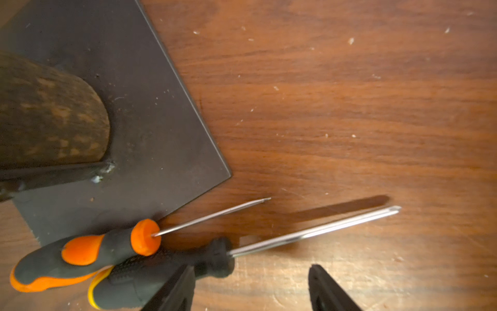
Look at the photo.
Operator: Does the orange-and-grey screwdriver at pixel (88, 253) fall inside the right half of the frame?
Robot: no
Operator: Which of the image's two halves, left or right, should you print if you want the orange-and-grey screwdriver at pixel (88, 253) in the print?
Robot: left
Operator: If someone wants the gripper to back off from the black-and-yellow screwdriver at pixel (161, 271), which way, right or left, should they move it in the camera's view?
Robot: right
